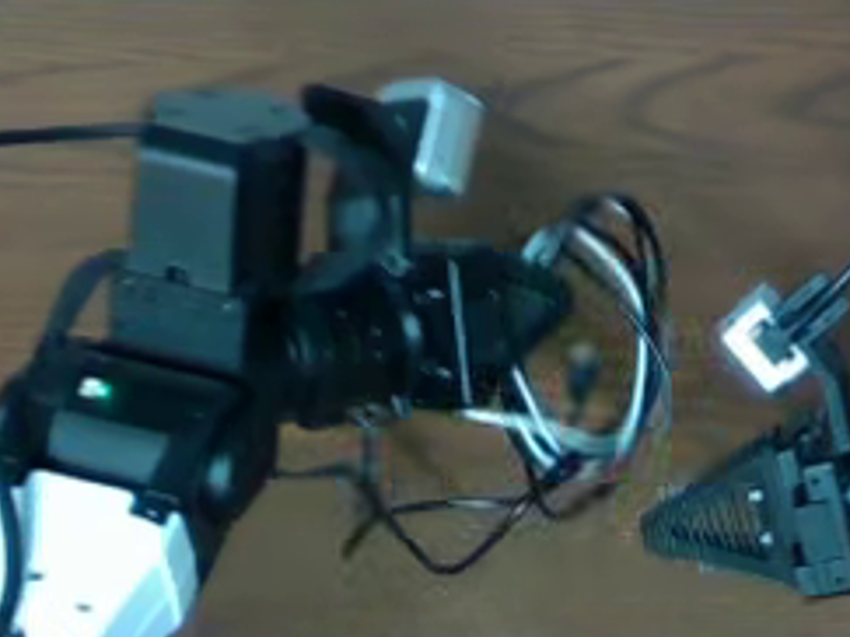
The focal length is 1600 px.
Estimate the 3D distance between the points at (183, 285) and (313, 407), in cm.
8.6
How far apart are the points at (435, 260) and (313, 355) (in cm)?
6.3
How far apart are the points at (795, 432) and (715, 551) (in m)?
0.066
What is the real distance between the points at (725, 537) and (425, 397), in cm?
17.5
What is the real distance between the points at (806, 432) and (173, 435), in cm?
31.3
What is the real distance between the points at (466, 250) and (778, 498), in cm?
19.1
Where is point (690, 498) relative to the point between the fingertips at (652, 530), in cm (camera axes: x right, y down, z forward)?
1.6, -1.4, -2.0
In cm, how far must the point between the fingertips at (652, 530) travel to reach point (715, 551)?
3.3
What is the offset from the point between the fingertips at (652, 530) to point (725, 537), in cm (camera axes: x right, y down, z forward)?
3.4, 0.3, -0.8
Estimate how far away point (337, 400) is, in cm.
62.5
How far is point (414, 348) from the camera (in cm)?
63.5
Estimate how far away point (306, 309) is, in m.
0.606
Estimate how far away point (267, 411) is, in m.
0.553
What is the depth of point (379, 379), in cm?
63.1
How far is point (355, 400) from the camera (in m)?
0.633
